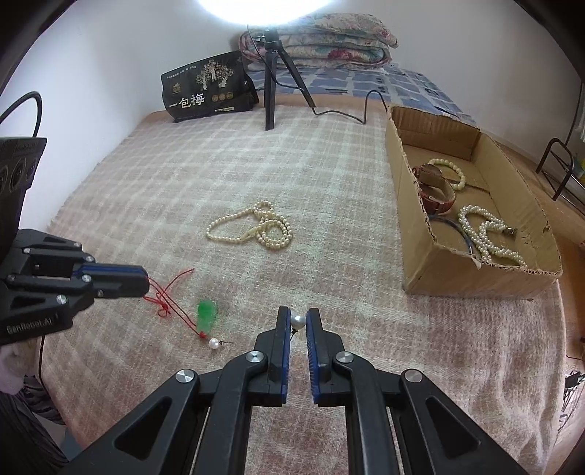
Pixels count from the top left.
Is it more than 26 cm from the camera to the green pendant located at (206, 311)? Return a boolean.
false
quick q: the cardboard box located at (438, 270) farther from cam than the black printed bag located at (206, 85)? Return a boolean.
false
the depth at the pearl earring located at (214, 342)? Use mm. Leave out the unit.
153
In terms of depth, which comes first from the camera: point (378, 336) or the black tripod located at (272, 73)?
point (378, 336)
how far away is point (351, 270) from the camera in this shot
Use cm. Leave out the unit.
18.0
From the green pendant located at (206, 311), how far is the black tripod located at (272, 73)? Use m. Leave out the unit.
0.386
